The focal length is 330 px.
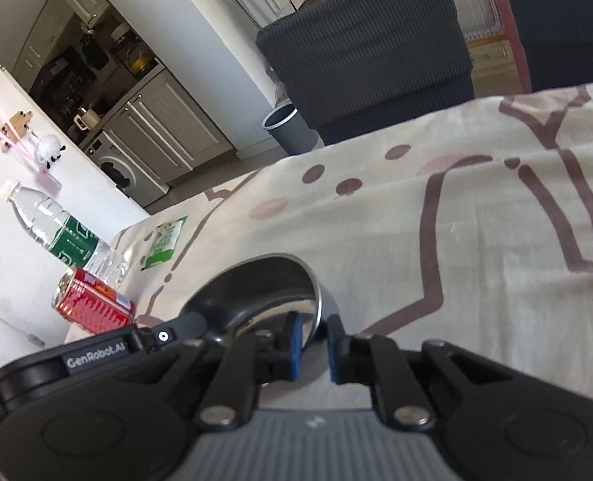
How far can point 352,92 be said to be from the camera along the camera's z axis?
622mm

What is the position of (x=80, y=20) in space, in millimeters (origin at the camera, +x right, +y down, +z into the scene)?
(-1630, -1624, 1603)

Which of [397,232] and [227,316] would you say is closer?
[227,316]

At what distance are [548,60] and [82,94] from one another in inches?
137.26

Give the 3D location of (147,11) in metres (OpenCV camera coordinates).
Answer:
(-0.890, -1.336, 1.416)

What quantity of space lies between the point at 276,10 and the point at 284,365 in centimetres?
237.0

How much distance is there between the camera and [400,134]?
29.2cm

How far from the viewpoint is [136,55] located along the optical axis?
5.806 feet

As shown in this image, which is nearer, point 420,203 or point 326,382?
point 326,382

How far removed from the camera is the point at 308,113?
2.213 feet

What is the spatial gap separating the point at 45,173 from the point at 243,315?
1.000 m

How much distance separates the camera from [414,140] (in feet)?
0.907

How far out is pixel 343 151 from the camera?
32.5 cm

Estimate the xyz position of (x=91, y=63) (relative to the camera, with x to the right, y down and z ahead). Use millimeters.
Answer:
(-1895, -1612, 2227)

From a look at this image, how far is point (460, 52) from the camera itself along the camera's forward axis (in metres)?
0.515

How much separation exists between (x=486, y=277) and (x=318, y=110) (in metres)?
0.582

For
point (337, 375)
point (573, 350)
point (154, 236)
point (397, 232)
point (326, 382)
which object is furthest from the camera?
point (154, 236)

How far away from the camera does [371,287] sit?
0.705ft

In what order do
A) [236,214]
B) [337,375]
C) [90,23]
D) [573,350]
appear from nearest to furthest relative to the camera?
[337,375], [573,350], [236,214], [90,23]

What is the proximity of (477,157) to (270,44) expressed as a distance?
0.500 meters

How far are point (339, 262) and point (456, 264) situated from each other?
87 millimetres

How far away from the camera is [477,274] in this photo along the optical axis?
17.7 centimetres

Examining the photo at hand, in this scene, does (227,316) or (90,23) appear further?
(90,23)
